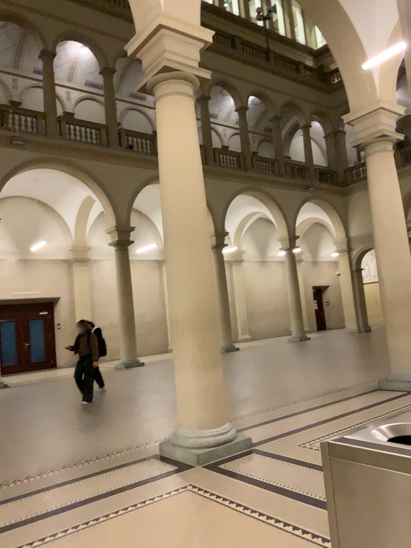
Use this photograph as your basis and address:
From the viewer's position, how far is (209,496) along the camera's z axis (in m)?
3.61

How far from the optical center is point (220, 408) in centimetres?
484

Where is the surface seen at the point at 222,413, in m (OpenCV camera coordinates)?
(0.19, 1.55, 4.88)

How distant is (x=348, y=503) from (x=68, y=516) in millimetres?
2809

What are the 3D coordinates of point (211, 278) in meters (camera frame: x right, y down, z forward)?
(0.08, 0.11, 4.92)

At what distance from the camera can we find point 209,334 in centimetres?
481

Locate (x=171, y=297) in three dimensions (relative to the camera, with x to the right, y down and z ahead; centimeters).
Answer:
(-36, 32, 489)

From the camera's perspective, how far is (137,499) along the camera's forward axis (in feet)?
12.1

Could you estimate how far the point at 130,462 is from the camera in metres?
4.54

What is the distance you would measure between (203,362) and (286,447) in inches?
47.2

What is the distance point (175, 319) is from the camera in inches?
191

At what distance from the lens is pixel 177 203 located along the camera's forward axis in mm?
4941

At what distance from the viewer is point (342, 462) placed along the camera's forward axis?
1405 millimetres

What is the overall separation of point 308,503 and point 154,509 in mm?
1151

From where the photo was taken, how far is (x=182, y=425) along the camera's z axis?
4.93 metres
